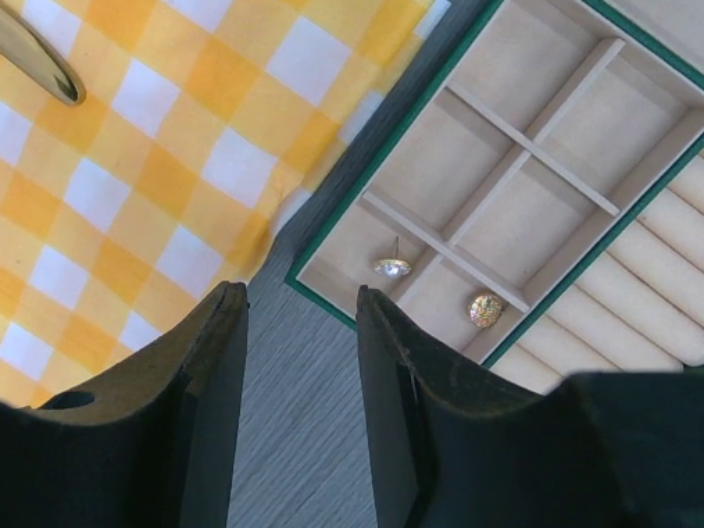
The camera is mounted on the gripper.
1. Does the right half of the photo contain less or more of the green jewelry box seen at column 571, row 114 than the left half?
more
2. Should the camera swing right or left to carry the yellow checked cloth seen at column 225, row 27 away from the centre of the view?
right
